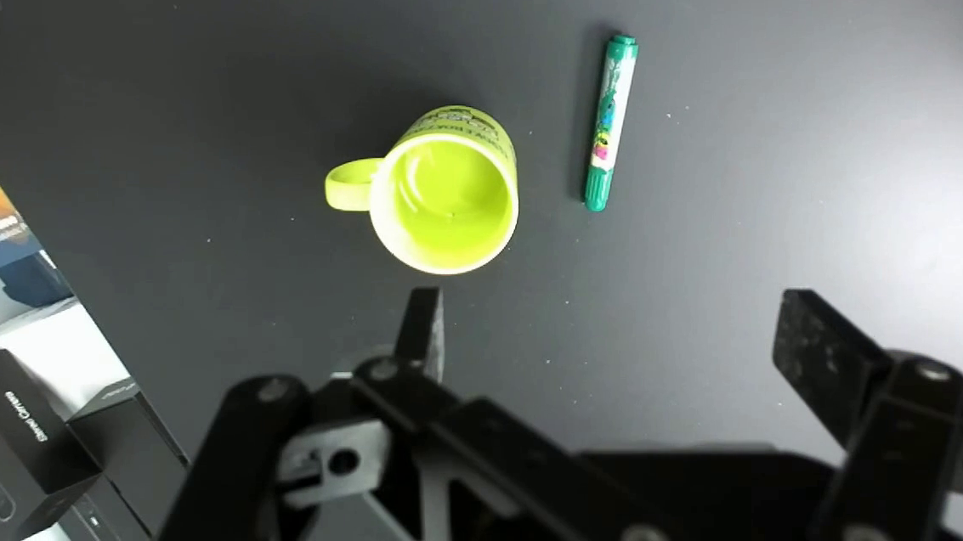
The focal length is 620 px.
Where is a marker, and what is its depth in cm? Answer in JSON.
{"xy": [611, 123], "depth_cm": 41.5}
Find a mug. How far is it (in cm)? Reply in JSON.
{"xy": [450, 205], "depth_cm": 45.3}
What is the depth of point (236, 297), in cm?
49.7
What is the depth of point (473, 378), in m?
0.518
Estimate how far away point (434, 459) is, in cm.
9.2
